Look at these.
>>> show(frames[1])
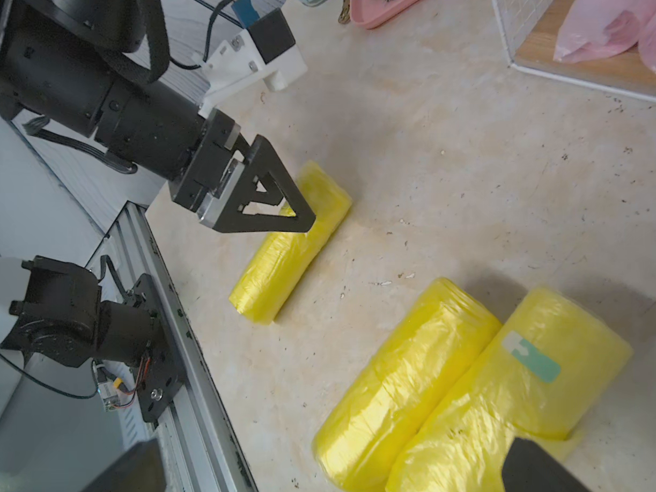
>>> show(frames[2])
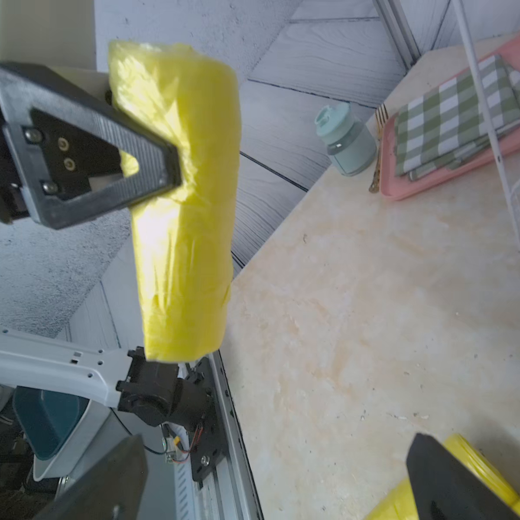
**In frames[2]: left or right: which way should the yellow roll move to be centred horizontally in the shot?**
Right.

